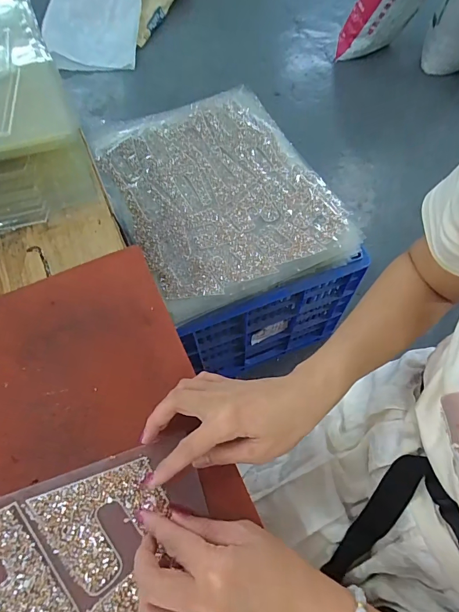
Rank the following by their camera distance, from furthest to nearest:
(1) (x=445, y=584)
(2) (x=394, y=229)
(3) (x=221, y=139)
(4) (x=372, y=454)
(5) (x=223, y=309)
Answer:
(2) (x=394, y=229) → (3) (x=221, y=139) → (5) (x=223, y=309) → (4) (x=372, y=454) → (1) (x=445, y=584)

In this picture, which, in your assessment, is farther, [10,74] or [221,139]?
[221,139]

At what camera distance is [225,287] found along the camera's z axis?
26.60 inches

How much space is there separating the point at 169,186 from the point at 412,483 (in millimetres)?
675

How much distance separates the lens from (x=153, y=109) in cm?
190.0

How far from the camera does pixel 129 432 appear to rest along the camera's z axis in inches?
14.37

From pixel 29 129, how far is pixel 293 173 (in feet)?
1.71

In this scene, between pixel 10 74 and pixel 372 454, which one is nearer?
pixel 372 454

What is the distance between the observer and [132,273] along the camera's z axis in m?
0.44

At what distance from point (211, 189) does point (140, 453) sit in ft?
1.89

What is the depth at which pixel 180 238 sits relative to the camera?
2.361 feet

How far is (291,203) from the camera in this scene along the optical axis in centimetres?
75.2

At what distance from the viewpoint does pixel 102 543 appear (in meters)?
0.32

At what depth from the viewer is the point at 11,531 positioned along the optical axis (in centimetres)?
32.2

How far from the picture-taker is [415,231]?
1.30 m

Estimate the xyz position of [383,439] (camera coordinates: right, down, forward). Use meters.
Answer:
(0.172, 0.148, 0.407)

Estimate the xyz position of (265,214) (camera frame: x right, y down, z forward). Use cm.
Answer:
(7.4, -18.8, 74.7)

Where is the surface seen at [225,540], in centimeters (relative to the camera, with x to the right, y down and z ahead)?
(-0.3, 18.3, 28.8)

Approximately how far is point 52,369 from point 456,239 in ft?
1.29

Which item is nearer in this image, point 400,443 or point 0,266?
point 400,443

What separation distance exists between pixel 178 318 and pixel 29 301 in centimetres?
28.1

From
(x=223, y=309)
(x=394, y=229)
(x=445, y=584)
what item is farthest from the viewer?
(x=394, y=229)

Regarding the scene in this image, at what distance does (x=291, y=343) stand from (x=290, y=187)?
47.8 centimetres
